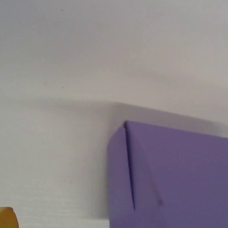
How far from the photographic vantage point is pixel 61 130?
262 millimetres

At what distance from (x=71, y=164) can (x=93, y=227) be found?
6.4 cm

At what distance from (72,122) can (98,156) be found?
0.04m

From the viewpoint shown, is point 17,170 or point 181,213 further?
point 17,170

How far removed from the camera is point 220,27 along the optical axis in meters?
0.36

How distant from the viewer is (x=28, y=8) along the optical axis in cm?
27.3

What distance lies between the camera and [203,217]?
187 millimetres

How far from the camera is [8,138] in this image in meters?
0.24

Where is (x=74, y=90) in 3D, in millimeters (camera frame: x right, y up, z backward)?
(-39, 24, -274)

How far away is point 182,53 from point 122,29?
8.3 centimetres

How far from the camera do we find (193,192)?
0.672ft

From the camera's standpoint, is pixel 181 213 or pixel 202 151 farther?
pixel 202 151

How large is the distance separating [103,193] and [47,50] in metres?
0.15

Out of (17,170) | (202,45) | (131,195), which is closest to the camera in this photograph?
(131,195)

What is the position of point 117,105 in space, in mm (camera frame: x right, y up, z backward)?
(4, 9, -287)

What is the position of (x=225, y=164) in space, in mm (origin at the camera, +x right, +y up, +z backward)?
(109, -49, -249)

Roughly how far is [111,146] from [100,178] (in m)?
0.03

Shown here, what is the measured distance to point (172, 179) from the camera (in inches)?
8.24

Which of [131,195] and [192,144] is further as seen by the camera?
[192,144]

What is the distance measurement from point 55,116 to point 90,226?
11.0 centimetres

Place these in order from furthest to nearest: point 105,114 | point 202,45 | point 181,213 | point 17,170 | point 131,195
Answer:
point 202,45
point 105,114
point 17,170
point 131,195
point 181,213

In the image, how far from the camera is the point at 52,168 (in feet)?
0.83

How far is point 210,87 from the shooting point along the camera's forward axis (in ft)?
1.10
